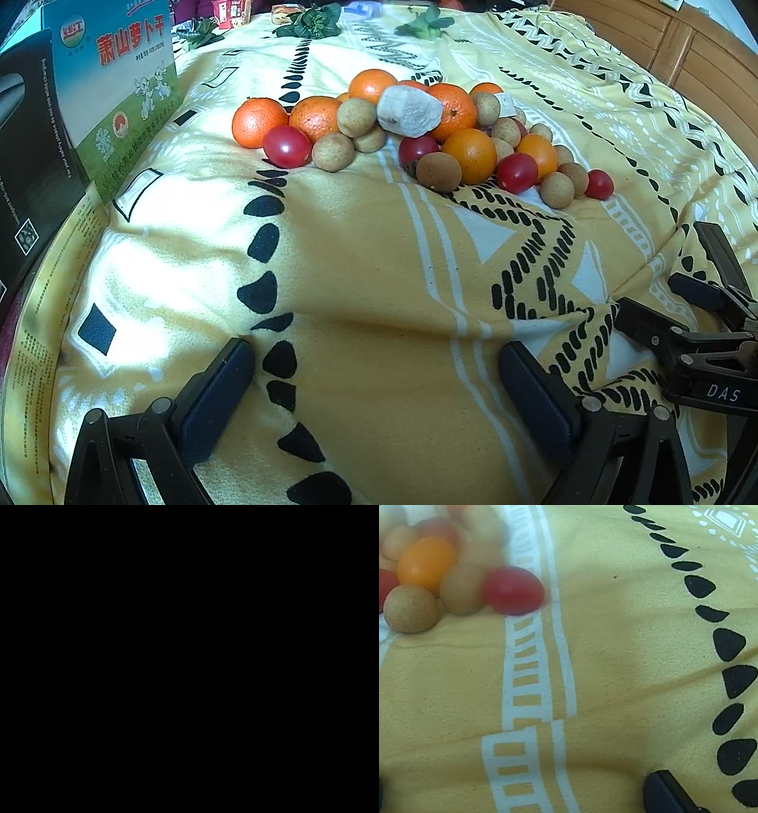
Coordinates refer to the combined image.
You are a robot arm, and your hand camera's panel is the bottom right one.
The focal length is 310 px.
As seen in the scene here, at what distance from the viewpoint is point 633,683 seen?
111mm

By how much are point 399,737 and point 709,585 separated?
0.153m

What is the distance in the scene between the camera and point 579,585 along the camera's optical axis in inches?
5.80

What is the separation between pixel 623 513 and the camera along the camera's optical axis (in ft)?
0.686

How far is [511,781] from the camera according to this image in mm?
86

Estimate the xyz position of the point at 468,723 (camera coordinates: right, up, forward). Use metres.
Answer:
(-0.033, -0.022, 0.099)

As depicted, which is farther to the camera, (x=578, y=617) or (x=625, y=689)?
(x=578, y=617)

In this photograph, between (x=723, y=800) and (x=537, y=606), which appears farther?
(x=537, y=606)

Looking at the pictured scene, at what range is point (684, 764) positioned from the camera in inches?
3.87

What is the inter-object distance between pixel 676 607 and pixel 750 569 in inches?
3.16

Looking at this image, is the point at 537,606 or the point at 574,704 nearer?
the point at 574,704

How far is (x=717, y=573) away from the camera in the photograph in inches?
5.99

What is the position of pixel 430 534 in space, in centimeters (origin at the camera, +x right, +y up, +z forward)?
(-7.8, 7.7, 16.2)

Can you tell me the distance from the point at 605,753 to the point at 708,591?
0.097 metres

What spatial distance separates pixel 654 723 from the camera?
0.102 m

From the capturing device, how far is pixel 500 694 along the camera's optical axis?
0.108m

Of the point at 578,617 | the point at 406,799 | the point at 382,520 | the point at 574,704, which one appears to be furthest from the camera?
the point at 382,520

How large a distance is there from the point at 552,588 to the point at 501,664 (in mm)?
50

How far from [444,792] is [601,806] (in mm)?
48

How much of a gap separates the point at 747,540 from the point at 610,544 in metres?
0.136

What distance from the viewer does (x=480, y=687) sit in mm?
110

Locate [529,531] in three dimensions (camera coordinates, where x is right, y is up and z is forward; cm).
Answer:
(-2.2, 8.1, 18.5)

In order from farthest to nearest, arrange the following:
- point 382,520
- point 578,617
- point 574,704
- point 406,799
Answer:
1. point 382,520
2. point 578,617
3. point 574,704
4. point 406,799
